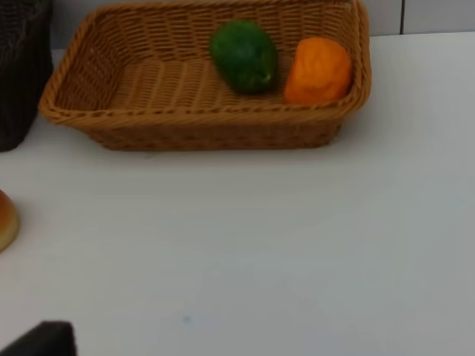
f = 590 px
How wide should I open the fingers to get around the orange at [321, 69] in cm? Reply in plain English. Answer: That'd be about 5.4 centimeters.
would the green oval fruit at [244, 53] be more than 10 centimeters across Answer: No.
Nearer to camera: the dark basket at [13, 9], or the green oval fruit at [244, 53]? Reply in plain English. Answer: Should be the green oval fruit.
